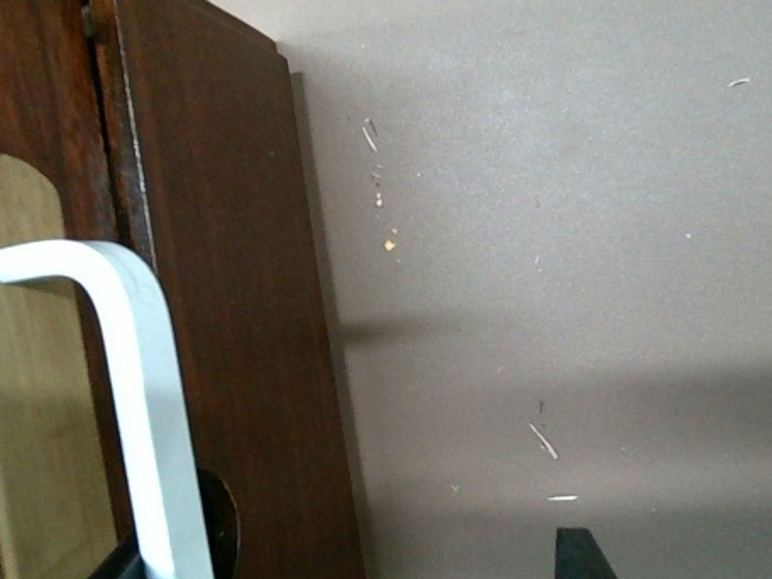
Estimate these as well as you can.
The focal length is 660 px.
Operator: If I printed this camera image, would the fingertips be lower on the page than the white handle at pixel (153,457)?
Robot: Yes.
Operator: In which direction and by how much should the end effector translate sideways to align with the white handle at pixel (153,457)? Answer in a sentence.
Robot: I need to move sideways to line up with the white handle at pixel (153,457), and the move is 40 mm left.
